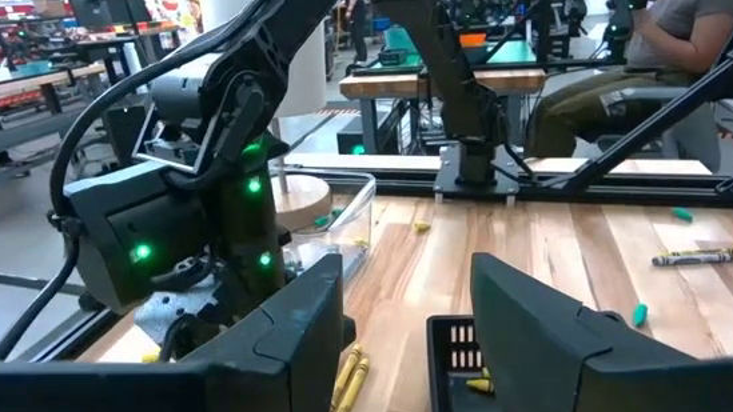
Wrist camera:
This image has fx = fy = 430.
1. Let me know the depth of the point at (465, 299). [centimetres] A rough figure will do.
47 centimetres
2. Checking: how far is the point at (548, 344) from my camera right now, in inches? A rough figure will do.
3 inches
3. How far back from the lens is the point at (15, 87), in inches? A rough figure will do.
116 inches
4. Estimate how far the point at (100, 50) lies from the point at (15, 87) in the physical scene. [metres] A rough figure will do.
0.89 metres
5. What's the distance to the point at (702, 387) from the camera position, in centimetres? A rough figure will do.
4 centimetres
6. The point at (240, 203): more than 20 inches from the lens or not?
no
